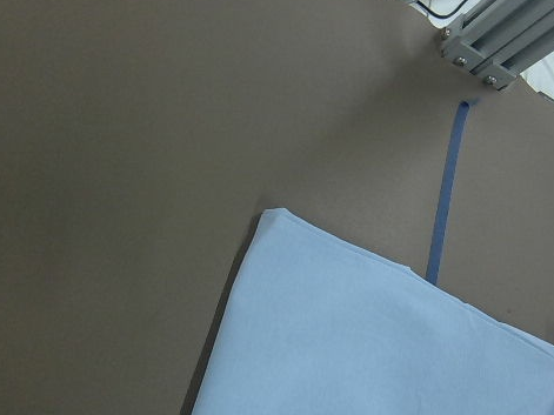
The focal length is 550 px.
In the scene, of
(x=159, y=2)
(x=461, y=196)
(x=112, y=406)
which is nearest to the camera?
(x=112, y=406)

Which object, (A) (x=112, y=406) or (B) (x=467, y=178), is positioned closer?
(A) (x=112, y=406)

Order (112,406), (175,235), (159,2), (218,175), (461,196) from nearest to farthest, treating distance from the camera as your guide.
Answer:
(112,406)
(175,235)
(218,175)
(159,2)
(461,196)

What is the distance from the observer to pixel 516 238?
0.430m

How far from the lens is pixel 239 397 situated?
0.303m

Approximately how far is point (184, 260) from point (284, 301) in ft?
0.216

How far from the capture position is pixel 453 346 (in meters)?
0.373

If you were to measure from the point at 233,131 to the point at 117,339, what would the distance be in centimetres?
14.9

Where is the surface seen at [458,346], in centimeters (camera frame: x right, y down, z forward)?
(12.6, 9.7, 37.4)

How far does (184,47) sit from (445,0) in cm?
41.2

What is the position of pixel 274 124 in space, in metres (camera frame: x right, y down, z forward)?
(-0.002, -0.056, 0.372)

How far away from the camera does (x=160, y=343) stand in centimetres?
29.7

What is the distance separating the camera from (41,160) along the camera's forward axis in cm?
30.4

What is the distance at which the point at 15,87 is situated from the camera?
12.24 inches

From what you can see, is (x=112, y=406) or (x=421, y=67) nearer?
(x=112, y=406)

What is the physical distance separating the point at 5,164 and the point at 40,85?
0.052m

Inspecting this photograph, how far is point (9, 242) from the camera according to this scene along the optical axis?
11.17 inches

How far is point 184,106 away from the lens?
1.146 feet

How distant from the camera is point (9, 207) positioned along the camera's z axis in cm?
28.9

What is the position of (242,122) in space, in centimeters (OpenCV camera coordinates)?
(-2.2, -5.6, 36.3)

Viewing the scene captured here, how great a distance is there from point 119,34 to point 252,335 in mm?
203

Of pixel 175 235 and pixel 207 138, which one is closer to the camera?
pixel 175 235

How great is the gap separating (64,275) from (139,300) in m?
0.041
